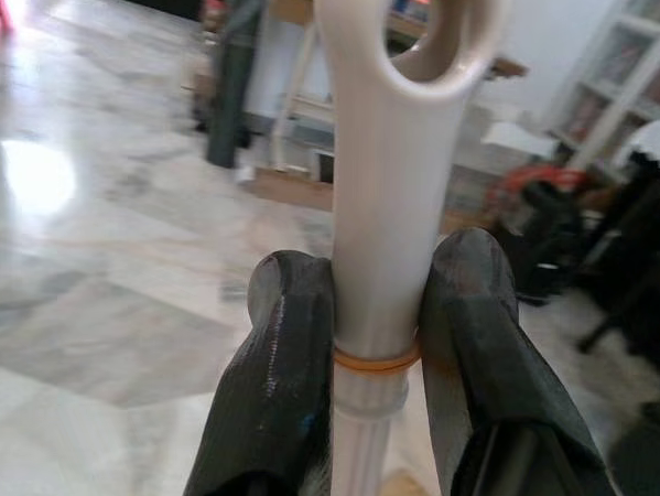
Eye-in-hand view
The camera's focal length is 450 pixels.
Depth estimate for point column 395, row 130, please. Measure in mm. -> Approximately 69 mm.
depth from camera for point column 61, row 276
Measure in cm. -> Approximately 112.6 cm.
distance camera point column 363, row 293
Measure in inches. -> Approximately 3.4 in.
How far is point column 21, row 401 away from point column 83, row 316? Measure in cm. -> Approximately 22.0 cm.
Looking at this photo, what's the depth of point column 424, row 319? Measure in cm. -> Approximately 9.2 cm.
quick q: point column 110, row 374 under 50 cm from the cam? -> No.
